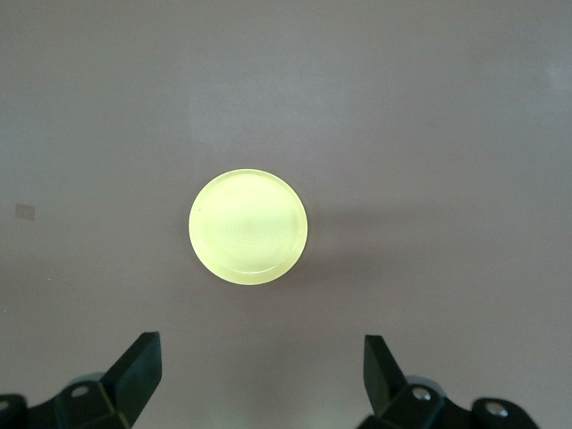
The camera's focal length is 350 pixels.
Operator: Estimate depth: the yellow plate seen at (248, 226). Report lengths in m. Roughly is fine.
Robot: 0.56 m
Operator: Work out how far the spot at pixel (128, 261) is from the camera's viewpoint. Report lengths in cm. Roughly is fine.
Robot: 57 cm
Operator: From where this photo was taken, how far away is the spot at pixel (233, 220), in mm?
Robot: 554 mm
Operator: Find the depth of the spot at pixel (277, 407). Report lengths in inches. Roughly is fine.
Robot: 24 in
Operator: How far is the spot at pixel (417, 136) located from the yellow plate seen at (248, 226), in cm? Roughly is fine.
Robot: 30 cm
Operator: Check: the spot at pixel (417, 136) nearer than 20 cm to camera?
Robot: no
